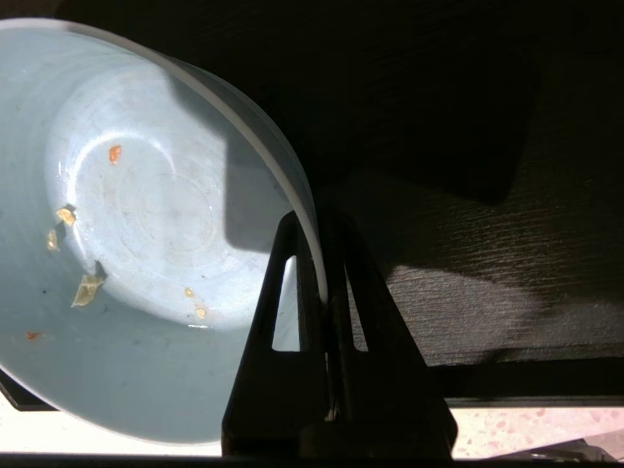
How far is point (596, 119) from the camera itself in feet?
0.41

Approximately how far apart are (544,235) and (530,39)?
0.06 metres

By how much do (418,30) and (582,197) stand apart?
0.07 metres

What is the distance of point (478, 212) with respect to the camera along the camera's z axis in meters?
0.14

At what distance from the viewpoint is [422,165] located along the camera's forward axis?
0.14m

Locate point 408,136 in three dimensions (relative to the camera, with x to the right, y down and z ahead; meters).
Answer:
(0.031, -0.032, 0.139)

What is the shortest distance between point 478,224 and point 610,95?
51mm

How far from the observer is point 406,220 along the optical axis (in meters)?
0.15

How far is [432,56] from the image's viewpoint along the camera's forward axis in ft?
0.42

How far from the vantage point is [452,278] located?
0.16 meters

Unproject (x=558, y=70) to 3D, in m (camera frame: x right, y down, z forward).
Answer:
(0.068, -0.046, 0.121)

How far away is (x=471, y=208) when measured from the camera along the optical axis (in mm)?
145

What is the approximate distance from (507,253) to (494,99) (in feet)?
0.17

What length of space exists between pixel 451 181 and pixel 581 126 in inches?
1.51

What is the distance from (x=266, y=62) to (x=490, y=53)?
6.8 cm

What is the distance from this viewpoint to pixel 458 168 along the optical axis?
0.14m

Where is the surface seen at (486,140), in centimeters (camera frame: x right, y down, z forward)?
(5.4, -2.9, 13.4)

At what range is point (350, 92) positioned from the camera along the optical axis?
13.7 centimetres
